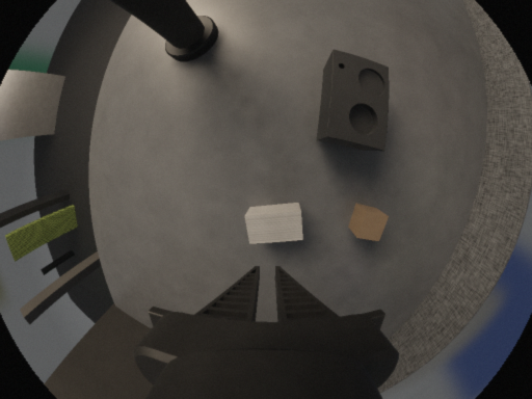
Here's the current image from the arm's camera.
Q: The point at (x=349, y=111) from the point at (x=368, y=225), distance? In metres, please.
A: 0.145
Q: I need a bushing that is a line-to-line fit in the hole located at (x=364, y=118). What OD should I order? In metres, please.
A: 0.036
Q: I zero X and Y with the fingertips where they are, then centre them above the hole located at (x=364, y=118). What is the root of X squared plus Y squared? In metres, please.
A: 0.172
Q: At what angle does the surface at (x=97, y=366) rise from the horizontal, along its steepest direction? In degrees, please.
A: 90
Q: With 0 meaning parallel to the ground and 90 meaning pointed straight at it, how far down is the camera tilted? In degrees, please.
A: 74
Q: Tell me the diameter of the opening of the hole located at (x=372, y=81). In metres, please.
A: 0.036
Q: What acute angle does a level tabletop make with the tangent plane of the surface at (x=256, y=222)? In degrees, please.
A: 0
